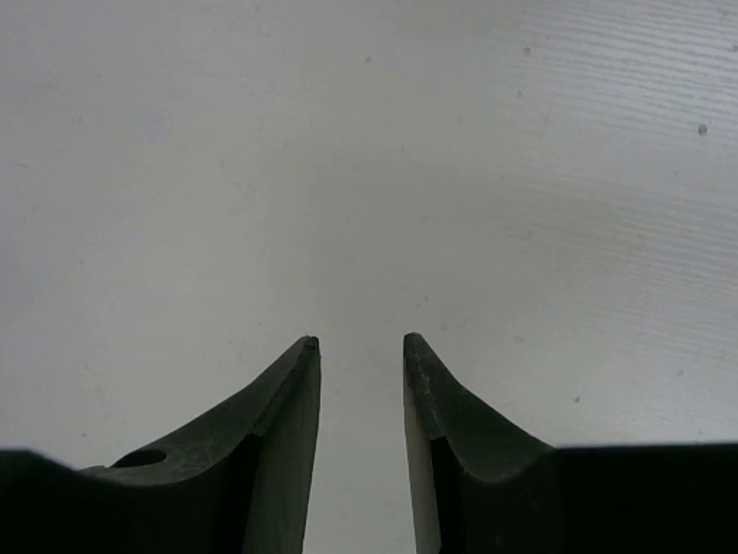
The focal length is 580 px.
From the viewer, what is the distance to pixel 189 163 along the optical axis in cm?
37.3

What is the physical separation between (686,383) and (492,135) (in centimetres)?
16.6

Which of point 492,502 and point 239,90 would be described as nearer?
point 492,502

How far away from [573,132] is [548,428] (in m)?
0.166

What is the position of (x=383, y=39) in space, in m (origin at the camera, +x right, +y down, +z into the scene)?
(0.008, -0.130, 0.312)

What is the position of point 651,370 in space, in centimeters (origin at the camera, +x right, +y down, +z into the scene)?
(15.1, 5.0, 30.1)

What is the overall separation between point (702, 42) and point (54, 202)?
421mm

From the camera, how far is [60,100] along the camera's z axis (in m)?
0.399

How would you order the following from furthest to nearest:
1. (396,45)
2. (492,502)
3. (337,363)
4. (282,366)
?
1. (337,363)
2. (396,45)
3. (282,366)
4. (492,502)

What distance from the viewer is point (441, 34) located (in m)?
0.301

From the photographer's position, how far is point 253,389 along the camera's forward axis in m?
0.105

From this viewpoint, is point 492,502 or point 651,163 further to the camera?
point 651,163

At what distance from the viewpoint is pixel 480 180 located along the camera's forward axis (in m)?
0.311

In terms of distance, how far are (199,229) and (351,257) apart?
10.9 centimetres

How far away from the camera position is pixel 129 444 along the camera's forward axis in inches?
17.69

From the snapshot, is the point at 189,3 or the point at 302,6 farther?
the point at 189,3

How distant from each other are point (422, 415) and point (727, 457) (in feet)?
0.207

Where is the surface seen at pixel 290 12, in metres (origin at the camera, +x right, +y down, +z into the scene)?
(-0.045, -0.152, 0.327)

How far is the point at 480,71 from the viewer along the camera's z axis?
0.298 m

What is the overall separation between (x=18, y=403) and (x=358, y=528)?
0.310 meters

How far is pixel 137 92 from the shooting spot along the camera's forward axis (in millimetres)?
375

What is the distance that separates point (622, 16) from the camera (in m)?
0.270

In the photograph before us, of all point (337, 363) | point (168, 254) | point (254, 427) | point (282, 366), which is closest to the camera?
point (254, 427)
